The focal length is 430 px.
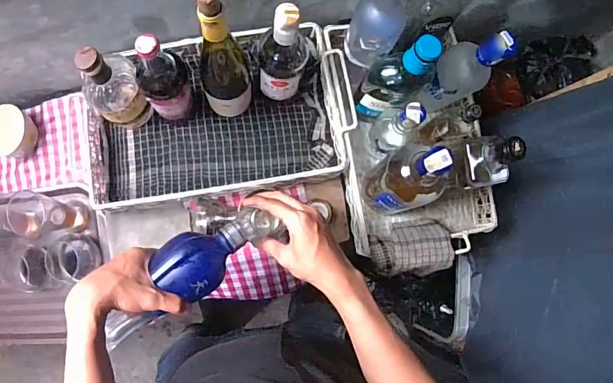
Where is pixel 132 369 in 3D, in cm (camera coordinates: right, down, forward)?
(-59.6, 64.3, 133.0)

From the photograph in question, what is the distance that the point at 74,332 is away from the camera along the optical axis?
39.4 centimetres

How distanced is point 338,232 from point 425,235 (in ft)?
0.481

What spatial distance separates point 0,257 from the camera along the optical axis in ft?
2.247

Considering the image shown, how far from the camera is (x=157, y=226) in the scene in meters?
0.681

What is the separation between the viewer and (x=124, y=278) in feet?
1.413

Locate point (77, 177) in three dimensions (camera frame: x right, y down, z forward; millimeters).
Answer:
(-433, -22, 731)

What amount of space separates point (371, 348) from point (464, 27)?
0.690 metres

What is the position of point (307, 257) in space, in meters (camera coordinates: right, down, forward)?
(0.002, 0.078, 0.502)

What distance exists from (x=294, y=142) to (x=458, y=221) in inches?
13.14

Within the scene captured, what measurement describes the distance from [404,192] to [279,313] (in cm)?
87.0

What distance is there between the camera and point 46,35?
21.00 inches

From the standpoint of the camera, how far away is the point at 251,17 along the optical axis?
628 mm

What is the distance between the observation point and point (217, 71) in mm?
545

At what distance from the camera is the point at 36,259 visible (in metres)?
0.673

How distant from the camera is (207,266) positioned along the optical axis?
0.489 m
